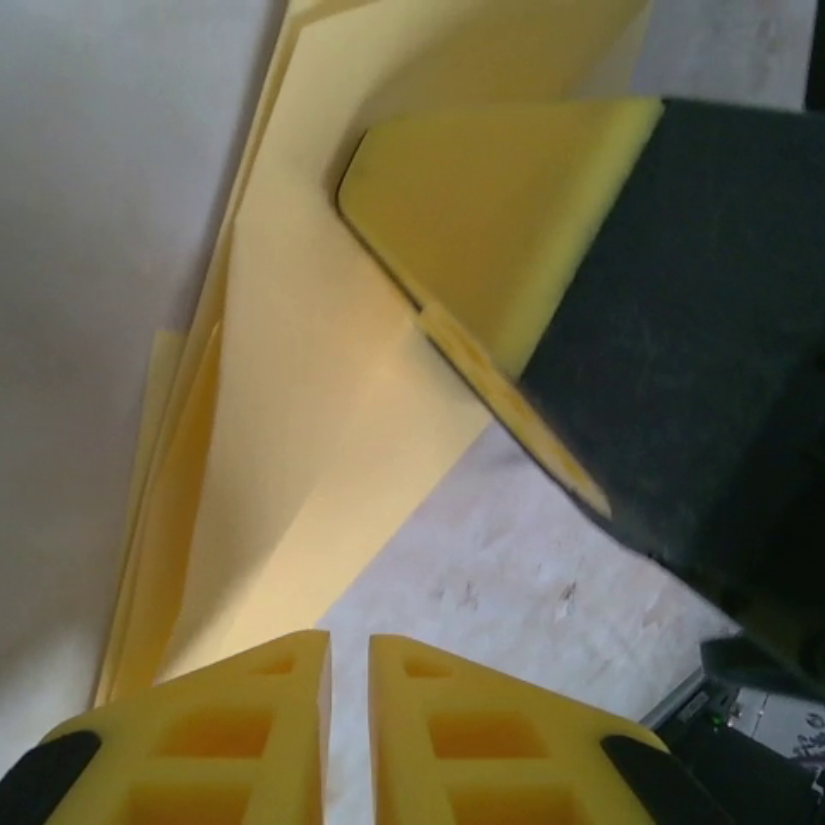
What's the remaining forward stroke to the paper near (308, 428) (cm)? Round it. 3 cm ahead.
